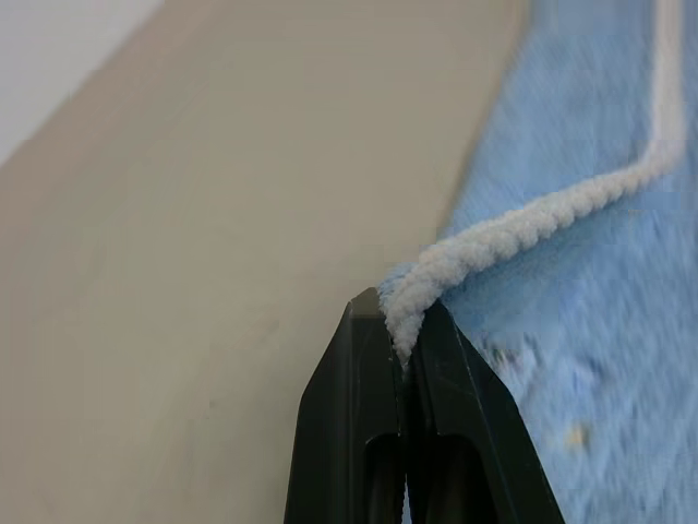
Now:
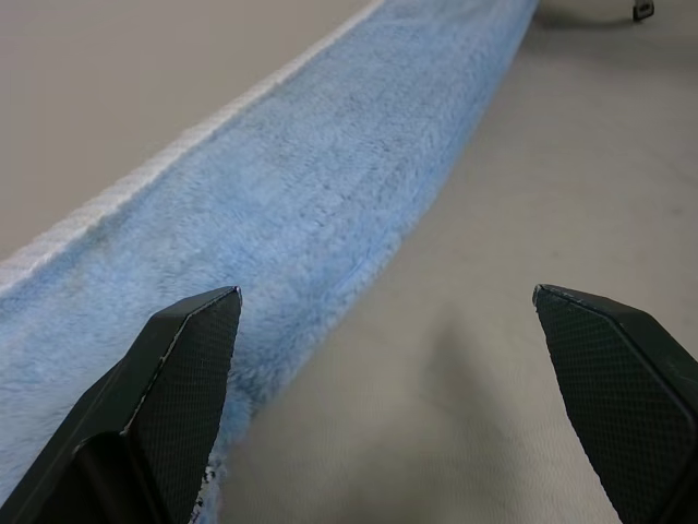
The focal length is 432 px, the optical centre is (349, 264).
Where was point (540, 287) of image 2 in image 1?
on the gripper
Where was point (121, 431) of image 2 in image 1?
on the gripper
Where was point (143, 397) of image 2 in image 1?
on the gripper
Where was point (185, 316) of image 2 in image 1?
on the gripper
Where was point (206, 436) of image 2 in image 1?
on the gripper
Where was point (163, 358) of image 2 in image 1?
on the gripper
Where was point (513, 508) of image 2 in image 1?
out of view
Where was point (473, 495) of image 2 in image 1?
out of view
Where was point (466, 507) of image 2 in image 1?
out of view
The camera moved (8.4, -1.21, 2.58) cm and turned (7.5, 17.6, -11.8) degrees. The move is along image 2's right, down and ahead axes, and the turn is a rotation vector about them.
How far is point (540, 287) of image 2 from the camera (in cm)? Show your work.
Same point in image 1: it moves with the camera, so can't triangulate
Estimated depth ≈ 10.2 cm
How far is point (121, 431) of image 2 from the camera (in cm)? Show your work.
Same point in image 1: it moves with the camera, so can't triangulate
Estimated depth ≈ 5.6 cm
